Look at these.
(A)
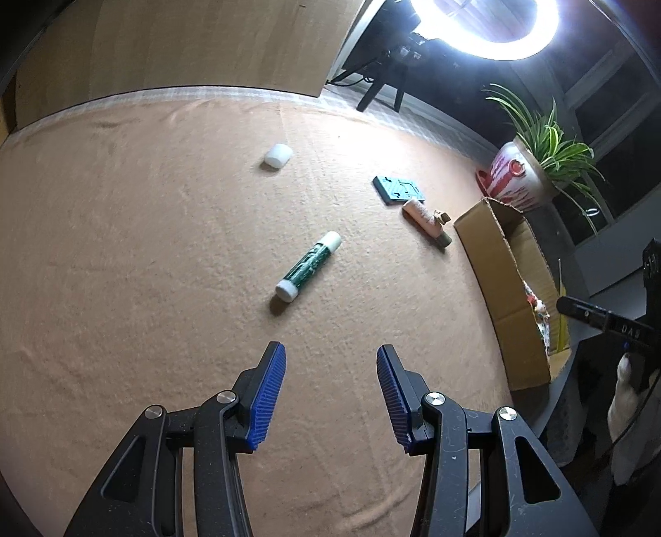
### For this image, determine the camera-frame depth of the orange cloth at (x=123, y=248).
About 0.15 m from the camera.

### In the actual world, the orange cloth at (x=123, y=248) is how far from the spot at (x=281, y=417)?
Roughly 0.17 m.

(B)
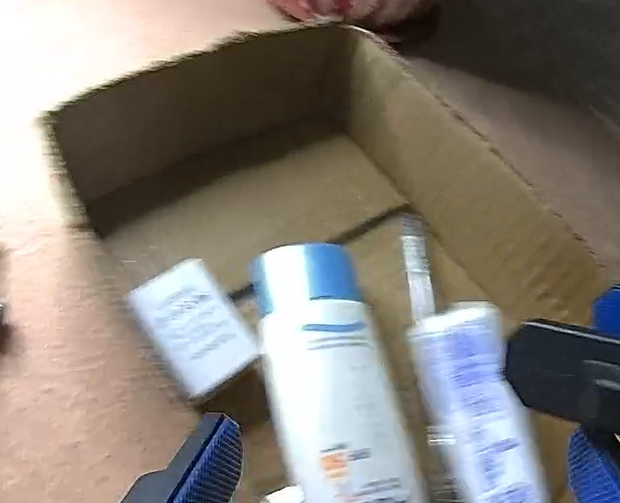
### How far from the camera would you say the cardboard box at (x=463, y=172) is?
Its depth is about 0.26 m.

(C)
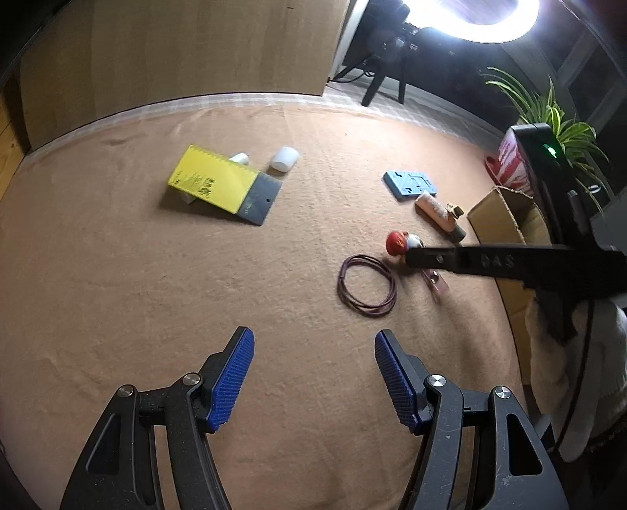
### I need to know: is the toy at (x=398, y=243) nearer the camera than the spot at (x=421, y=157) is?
yes

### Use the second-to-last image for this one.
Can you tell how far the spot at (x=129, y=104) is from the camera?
Close to 0.23 m.

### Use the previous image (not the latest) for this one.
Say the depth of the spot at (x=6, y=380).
0.20 m, roughly.

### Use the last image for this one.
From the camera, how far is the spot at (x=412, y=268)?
0.20 m from the camera.

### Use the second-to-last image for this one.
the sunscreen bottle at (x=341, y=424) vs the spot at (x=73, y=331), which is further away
The spot at (x=73, y=331) is the farther one.

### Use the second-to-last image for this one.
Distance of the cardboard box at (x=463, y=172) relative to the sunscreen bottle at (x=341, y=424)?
I'd say 0.14 m.

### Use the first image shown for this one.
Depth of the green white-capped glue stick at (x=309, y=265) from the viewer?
It's 0.19 m away.

